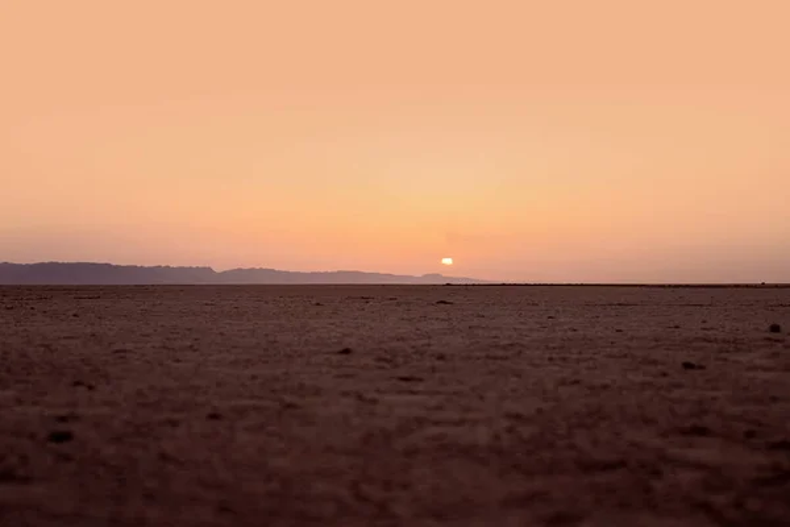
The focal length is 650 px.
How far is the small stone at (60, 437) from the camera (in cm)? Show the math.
Edge pixels: (47, 436), (73, 436)
Physical size ≈ 30.7 cm
Apparent size = 73 - 47 = 26 px
Distance = focal length * physical size / apparent size = 650 * 30.7 / 26 = 767.5 cm
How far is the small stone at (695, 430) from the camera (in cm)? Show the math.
Edge pixels: (679, 429), (712, 431)
Physical size ≈ 39.3 cm
Apparent size = sqrt((712 - 679)^2 + (431 - 429)^2) = 33 px
Distance = focal length * physical size / apparent size = 650 * 39.3 / 33 = 774.1 cm
